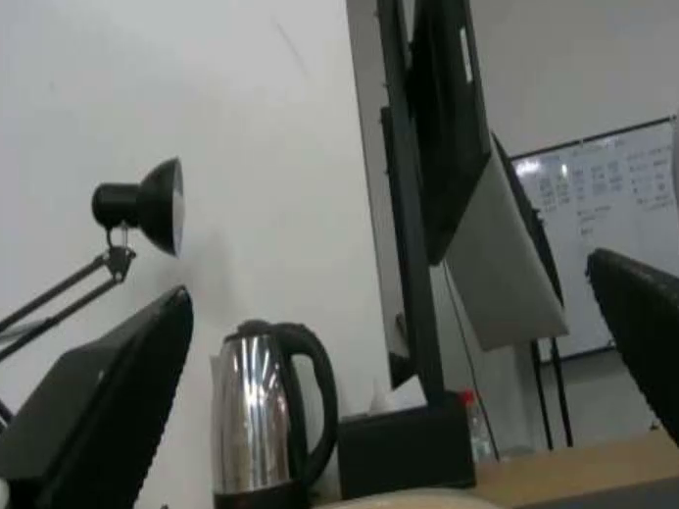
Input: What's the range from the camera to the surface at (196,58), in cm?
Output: Around 93.7 centimeters
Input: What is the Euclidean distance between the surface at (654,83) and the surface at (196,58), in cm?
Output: Around 288.8 centimeters
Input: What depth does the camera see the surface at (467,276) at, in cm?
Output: Around 205.7 centimeters
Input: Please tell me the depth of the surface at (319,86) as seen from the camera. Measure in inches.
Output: Around 36.1 inches
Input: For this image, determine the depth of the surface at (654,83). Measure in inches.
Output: Around 109.5 inches
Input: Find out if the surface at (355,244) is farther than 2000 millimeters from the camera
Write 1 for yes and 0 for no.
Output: 0
